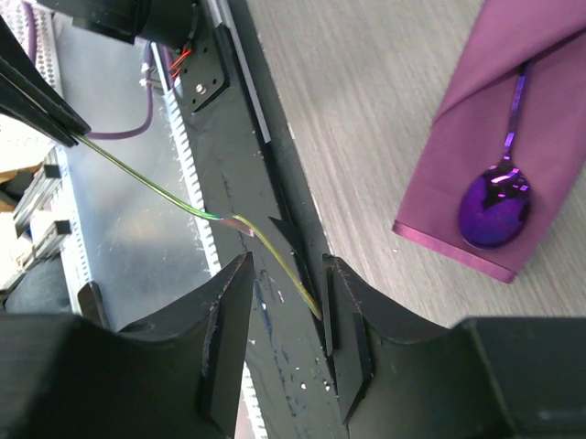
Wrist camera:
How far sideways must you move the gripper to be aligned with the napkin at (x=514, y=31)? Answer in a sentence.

Centering the tool tip on the napkin at (x=514, y=31) calls for a sideways translation of 12.8 cm to the right.

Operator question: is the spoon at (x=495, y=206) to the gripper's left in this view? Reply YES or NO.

NO

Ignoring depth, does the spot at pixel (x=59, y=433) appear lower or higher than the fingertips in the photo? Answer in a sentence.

The spot at pixel (x=59, y=433) is lower in the photo.

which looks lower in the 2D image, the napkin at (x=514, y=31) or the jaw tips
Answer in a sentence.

The jaw tips are lower in the 2D image.

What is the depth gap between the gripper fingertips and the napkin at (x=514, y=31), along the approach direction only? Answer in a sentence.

The napkin at (x=514, y=31) lies ahead of the gripper tips, along the gripper axis, by 13.1 cm.

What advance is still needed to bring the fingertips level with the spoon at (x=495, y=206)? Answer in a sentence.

To be level with the spoon at (x=495, y=206), the gripper must still advance 6.1 cm.

